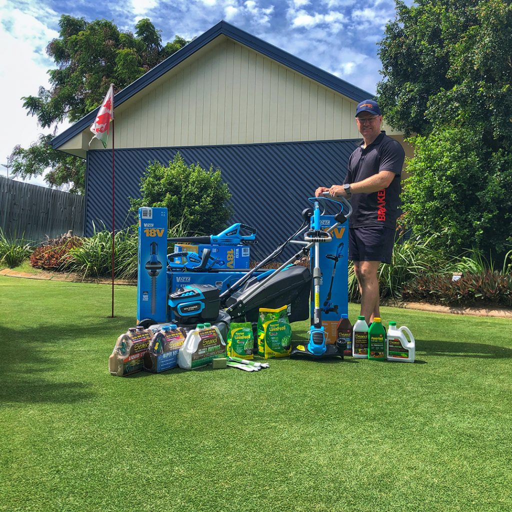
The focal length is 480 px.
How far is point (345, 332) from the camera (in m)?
3.961
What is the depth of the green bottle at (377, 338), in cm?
371.5
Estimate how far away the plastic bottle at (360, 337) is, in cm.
378.7
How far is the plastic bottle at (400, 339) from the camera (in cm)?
367.6
